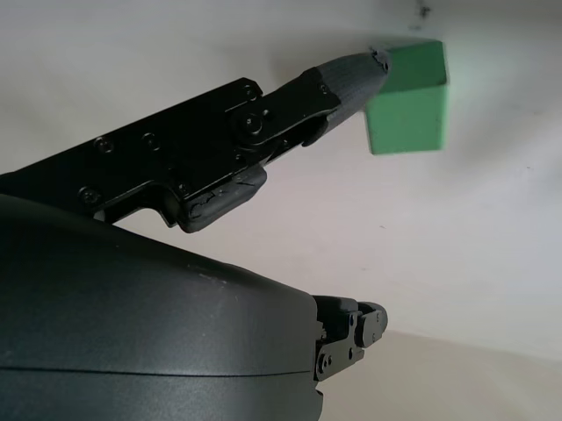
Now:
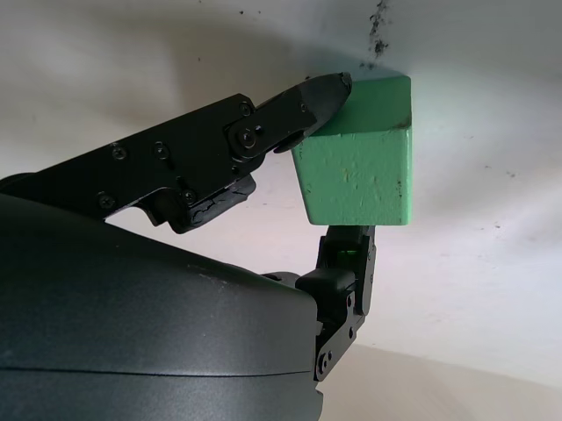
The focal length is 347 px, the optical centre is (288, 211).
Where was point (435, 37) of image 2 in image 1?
[465, 2]
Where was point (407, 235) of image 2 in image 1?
[448, 188]
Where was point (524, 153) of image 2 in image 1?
[542, 93]
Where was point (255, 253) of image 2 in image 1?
[312, 224]
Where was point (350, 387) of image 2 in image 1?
[397, 373]
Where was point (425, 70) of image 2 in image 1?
[459, 29]
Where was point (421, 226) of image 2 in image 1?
[460, 176]
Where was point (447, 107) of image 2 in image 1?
[477, 58]
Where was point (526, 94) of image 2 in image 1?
[538, 39]
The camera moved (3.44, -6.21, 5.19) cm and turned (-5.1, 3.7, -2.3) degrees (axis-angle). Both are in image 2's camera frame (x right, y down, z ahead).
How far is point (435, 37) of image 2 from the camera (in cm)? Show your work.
Match in image 1: (465, 2)
Lens distortion: small
Corrected for the turn = (465, 2) rotated by (5.1, -3.7, 2.3) degrees = (456, -28)
Disparity in y = -28 - 37 = -65 px
Pixels from centre = -28 - 211 = -239 px
Depth = (focal length * move down - pixels from centre * move ahead) / disparity = (347 * (-6.21) - (-239) * 5.19) / (-65) = (-2154.87 - (-1240.41)) / (-65) = -914.46 / (-65) = 14.1 cm
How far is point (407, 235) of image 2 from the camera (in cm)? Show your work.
Match in image 1: (448, 188)
Lens distortion: small
Corrected for the turn = (448, 188) rotated by (5.1, -3.7, 2.3) degrees = (424, 164)
Disparity in y = 164 - 235 = -71 px
Pixels from centre = 164 - 211 = -47 px
Depth = (focal length * move down - pixels from centre * move ahead) / disparity = (347 * (-6.21) - (-47) * 5.19) / (-71) = (-2154.87 - (-243.93)) / (-71) = -1910.94 / (-71) = 26.9 cm
